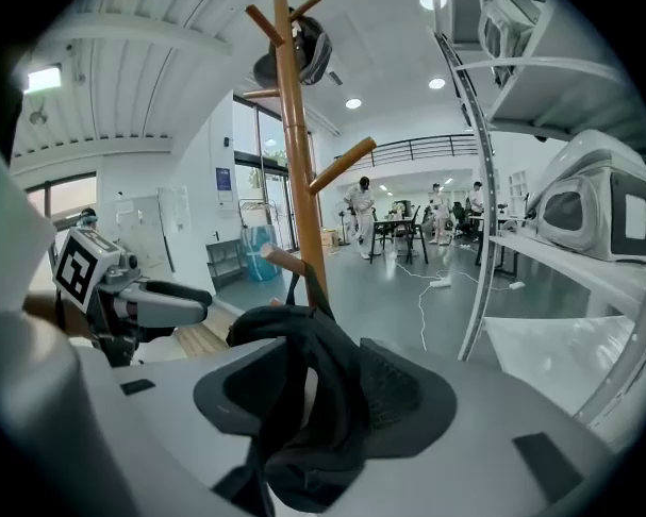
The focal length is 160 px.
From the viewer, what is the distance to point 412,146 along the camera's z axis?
4.766m

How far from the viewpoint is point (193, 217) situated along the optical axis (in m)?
2.173

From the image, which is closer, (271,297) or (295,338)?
(295,338)

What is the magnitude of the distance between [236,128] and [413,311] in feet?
16.061

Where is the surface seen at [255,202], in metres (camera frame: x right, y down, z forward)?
(-1.584, -1.329, 3.525)

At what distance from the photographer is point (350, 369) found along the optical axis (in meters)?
0.125

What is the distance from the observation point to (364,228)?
307.1cm

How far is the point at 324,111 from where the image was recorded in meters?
4.471

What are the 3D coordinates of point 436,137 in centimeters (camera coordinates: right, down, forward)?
(397.1, -421.4, 413.7)

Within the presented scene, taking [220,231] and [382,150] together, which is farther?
[382,150]

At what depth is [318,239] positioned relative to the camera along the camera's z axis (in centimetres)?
21.4

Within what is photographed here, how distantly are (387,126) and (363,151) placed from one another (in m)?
7.136

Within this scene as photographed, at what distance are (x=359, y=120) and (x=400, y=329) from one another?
734.3 cm

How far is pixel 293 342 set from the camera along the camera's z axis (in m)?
0.155

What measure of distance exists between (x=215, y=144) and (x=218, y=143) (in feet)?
0.261

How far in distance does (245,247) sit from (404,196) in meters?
5.643

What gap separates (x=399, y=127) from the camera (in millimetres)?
4641

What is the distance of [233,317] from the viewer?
1.674 metres

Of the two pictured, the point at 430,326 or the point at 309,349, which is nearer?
the point at 309,349

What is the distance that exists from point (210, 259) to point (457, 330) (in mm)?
3054

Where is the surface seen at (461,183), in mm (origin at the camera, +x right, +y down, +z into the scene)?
(4813, -2621, 4293)

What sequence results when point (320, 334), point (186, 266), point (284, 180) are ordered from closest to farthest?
point (320, 334)
point (186, 266)
point (284, 180)

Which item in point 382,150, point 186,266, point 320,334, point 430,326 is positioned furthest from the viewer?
point 382,150
